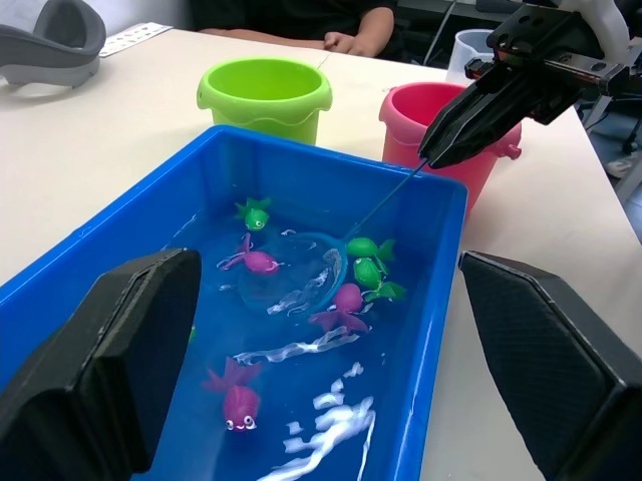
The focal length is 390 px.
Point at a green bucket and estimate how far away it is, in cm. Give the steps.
Location: (288, 100)
Endpoints: (200, 80), (328, 108)
Apparent size = √((328 − 200)² + (108 − 80)²) = 131 px
Physical size ≈ 11.3 cm
Depth = focal length × physical size ÷ apparent size = 390 × 11.3 ÷ 131 = 33.6 cm
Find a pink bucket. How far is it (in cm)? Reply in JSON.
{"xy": [411, 105], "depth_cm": 32.8}
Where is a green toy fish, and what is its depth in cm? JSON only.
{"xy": [255, 214], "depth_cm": 30.7}
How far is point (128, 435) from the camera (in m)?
0.06
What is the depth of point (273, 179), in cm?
30.5
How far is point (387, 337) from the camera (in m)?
0.23
